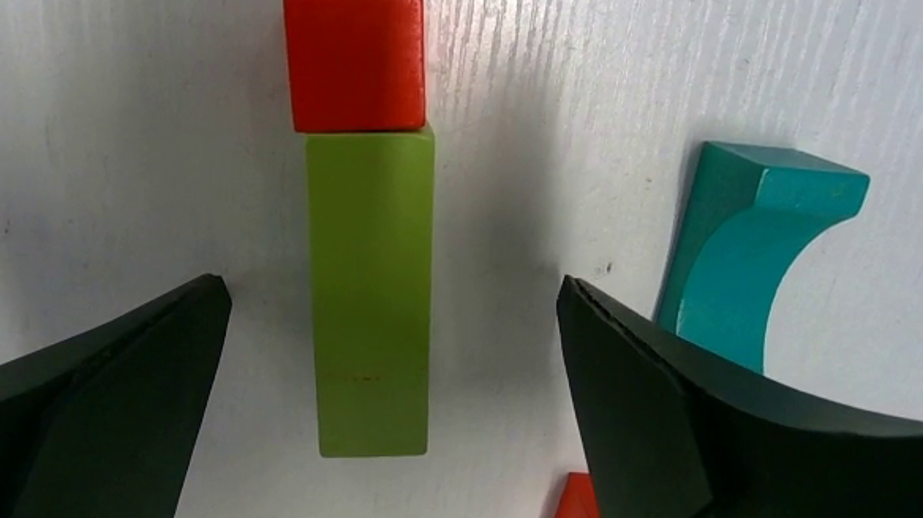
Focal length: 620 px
Of the lime green block at 370,179 and the teal arch block at 762,202, the object farther from the gripper's fingertips is the teal arch block.
The lime green block at 370,179 is the target; the vertical direction the red block at 356,45 needs to travel in the image is down.
If the teal arch block at 762,202 were picked up and set down at the red block at 356,45, it would have traveled across the image to the left.
